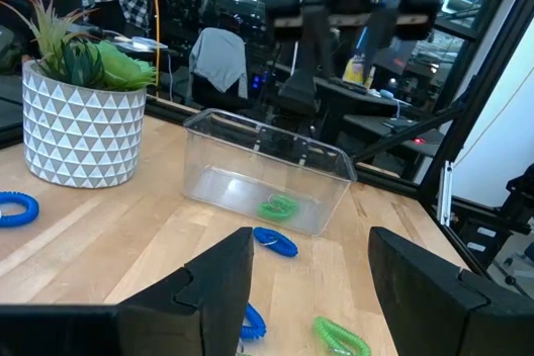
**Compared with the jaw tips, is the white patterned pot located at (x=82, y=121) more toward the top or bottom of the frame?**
top

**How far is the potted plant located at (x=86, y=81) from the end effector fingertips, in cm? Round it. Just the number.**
37

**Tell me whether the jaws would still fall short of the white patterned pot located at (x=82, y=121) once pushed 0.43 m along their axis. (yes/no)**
no

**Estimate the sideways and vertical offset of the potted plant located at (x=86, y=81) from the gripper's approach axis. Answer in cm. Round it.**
left: 23 / up: 4

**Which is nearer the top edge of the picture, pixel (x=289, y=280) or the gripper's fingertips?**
the gripper's fingertips

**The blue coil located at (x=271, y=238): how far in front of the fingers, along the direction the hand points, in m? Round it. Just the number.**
0.27

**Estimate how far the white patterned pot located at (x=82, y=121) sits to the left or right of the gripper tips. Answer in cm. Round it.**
left: 24

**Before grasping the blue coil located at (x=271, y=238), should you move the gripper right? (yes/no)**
no

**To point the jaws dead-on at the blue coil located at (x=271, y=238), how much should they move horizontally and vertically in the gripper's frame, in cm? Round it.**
left: 3 / down: 15

